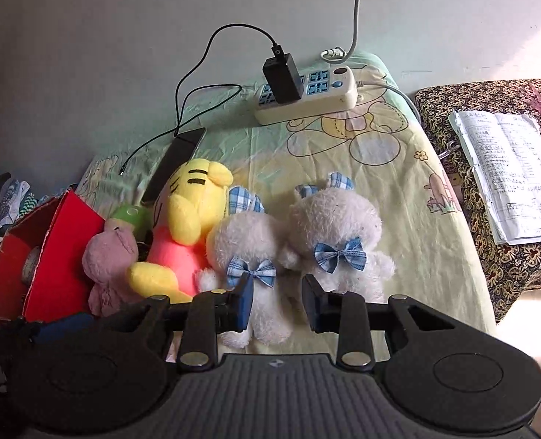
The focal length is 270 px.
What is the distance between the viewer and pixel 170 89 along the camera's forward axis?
0.556 meters

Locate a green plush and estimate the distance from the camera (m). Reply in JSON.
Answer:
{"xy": [129, 214], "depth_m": 0.323}

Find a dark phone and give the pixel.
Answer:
(175,162)

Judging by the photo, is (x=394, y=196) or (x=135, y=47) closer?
(x=394, y=196)

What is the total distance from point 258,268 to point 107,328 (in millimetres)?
168

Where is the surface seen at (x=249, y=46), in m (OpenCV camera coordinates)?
(-0.044, -0.351, 0.482)

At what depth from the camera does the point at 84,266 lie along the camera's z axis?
239 mm

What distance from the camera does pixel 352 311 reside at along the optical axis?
0.081 m

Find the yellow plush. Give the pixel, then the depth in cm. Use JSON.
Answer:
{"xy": [192, 223], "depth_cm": 24.1}

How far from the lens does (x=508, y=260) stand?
28.5 cm

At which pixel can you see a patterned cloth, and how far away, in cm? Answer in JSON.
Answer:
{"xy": [506, 267], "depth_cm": 28.5}

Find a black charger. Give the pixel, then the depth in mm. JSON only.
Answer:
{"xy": [282, 77], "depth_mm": 346}

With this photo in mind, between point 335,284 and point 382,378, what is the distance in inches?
6.35

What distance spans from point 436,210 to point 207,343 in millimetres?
263

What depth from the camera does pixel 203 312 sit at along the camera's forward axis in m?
0.082

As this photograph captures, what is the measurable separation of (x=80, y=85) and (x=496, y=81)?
1.056 metres

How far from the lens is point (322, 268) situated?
0.698ft

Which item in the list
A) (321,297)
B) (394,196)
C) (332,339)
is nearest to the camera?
(321,297)

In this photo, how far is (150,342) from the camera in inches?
2.55

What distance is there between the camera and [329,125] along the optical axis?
1.227 ft

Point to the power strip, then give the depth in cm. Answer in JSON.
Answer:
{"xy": [306, 94], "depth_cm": 38.1}

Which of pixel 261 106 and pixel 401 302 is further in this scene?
pixel 261 106

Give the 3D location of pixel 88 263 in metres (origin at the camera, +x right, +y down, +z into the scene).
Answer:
(-0.184, 0.046, 0.235)
